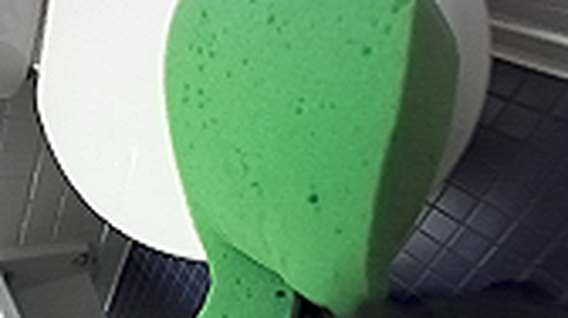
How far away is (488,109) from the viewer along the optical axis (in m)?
0.485

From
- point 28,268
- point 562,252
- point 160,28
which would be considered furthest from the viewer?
point 28,268

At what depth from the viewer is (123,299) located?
3.839ft

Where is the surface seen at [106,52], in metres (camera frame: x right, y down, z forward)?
(-0.145, -0.094, 0.252)

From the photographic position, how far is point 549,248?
445 mm

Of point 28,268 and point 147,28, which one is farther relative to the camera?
point 28,268

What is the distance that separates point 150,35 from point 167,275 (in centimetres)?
97.0

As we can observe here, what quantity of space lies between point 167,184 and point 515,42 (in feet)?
1.764

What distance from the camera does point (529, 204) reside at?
45.4 cm

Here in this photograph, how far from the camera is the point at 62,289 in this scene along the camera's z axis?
931mm

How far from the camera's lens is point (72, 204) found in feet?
2.907

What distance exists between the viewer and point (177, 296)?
0.982m

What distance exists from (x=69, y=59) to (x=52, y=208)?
0.736 meters

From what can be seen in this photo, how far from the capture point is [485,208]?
486 mm

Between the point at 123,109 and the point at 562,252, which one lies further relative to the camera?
the point at 562,252

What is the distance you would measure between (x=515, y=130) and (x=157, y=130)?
0.528 m

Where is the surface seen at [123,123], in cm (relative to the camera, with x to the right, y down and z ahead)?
(-12.5, -3.1, 24.1)
